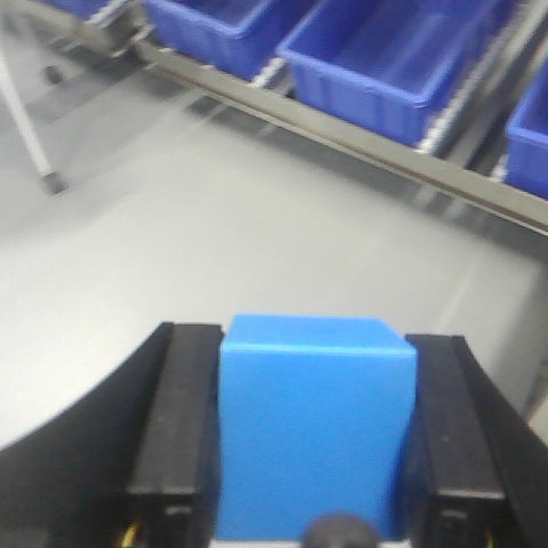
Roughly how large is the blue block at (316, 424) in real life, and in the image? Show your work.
True size ≈ 3.6 cm
Endpoints: (315, 518), (318, 318)
Size in the image = √((318 - 315)² + (518 - 318)²) = 200 px
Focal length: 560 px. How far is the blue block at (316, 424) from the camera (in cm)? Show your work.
Distance = focal length × true size / size in the image = 560 × 3.6 / 200 = 10.1 cm
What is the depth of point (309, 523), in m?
0.099
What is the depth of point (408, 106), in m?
0.989
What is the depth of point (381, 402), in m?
0.093
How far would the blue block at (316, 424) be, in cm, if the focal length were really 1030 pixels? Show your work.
Distance = focal length × true size / size in the image = 1030 × 3.6 / 200 = 18.5 cm
